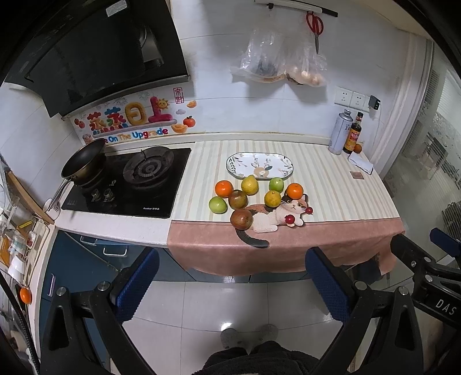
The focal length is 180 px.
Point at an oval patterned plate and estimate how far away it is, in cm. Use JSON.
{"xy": [263, 166], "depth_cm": 73.3}
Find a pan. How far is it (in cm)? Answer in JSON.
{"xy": [87, 170], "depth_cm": 61.8}
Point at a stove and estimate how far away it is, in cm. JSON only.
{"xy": [135, 184], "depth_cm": 65.2}
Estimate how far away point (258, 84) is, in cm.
64.5
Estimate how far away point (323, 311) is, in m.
0.95
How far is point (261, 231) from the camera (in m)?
0.55
